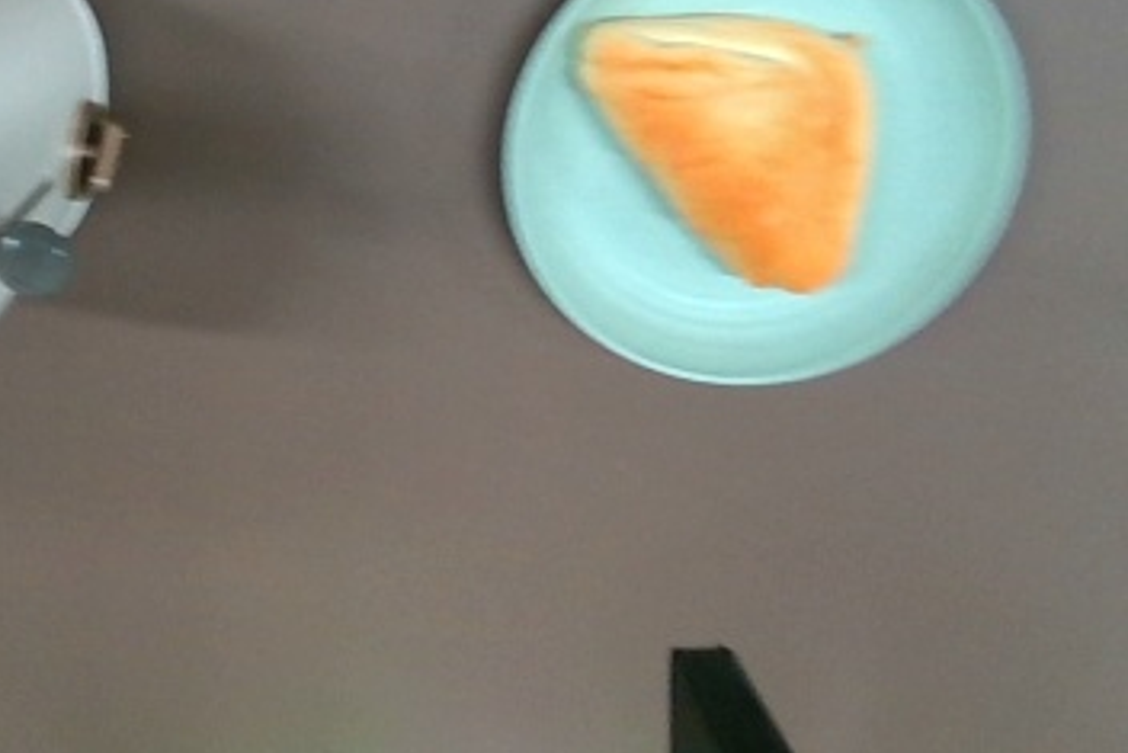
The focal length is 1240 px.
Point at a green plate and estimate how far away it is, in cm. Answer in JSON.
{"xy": [946, 216], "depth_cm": 50.0}
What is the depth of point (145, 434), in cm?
57.3
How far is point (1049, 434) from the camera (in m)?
0.55
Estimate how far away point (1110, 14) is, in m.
0.48
